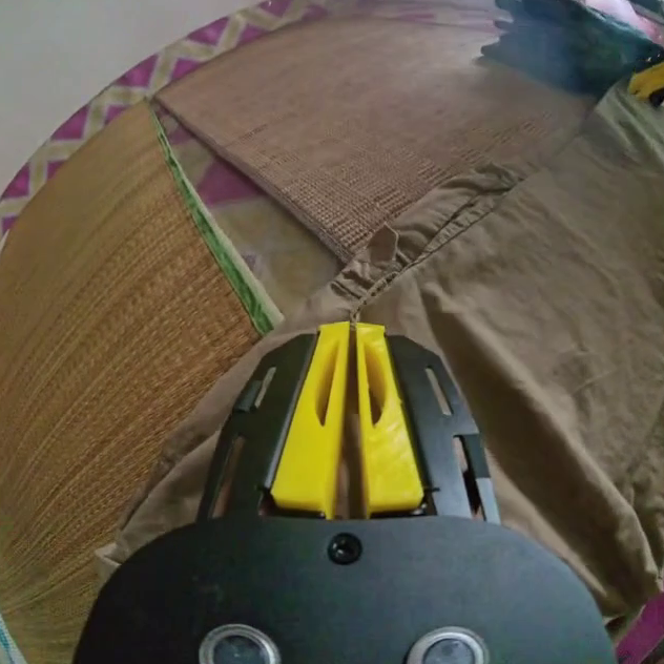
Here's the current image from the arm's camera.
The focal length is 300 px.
Depth of point 488,257 from the viewer in mm? Reply in plain English.
It's about 231 mm away.
Distance of point 228,111 from camera < 300 mm? Yes or no?
no
Can you tell how far point 235,88 is from the camera in mm? Reply in plain English.
Roughly 649 mm from the viewpoint.
Depth estimate for point 497,92, please. Give it in mm. Reply in plain English.
I'd say 370 mm.
How much distance separates the camera from point 210,379 in mm? Reply in plain English.
Roughly 259 mm.
Is the gap between the camera and point 193,373 smaller than 140 mm? Yes or no?
no
please estimate depth for point 174,100
Give it in mm. Reply in plain English.
796 mm from the camera.
